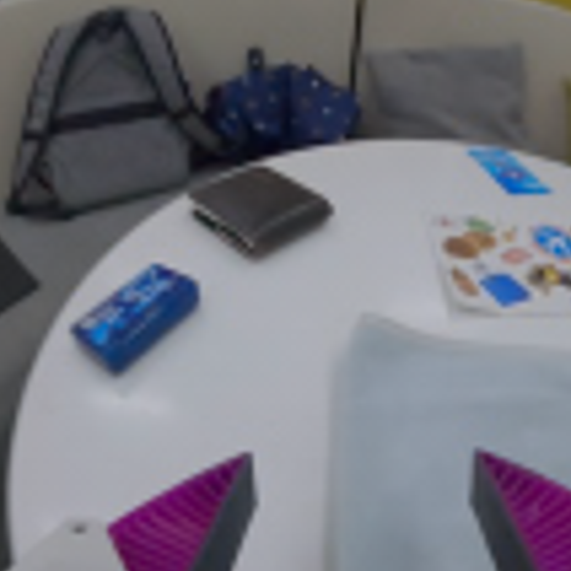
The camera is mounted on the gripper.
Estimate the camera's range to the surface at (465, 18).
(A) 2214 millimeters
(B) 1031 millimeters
(B)

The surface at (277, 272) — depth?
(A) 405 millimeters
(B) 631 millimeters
(A)

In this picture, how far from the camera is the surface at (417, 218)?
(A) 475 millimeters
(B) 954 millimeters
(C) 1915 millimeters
(A)

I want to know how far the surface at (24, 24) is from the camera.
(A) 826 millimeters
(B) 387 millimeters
(A)

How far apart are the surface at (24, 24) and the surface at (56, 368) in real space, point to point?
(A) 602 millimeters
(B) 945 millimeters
(B)

